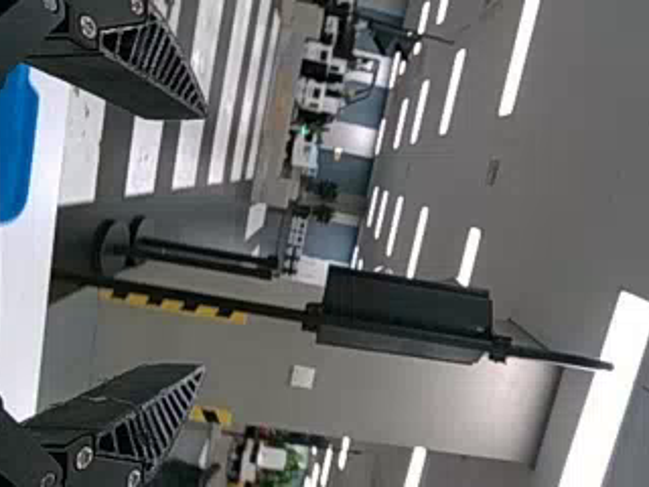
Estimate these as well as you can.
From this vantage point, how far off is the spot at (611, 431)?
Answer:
The z-distance from the camera to the spot at (611, 431) is 1.96 m.
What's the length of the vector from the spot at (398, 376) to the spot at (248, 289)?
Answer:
A straight line from the spot at (398, 376) to the spot at (248, 289) would be 1.01 m long.
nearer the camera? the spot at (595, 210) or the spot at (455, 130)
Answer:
Between the spot at (595, 210) and the spot at (455, 130), the one that comes first in depth is the spot at (595, 210).
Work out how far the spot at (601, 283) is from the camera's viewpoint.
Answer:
Judging by eye, the spot at (601, 283) is 2.24 m from the camera.
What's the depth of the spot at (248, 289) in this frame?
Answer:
From the viewpoint of this photo, the spot at (248, 289) is 2.65 m away.
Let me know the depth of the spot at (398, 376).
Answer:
The distance from the camera to the spot at (398, 376) is 2.47 m.
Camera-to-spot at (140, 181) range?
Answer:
Measured from the camera, the spot at (140, 181) is 2.64 m away.
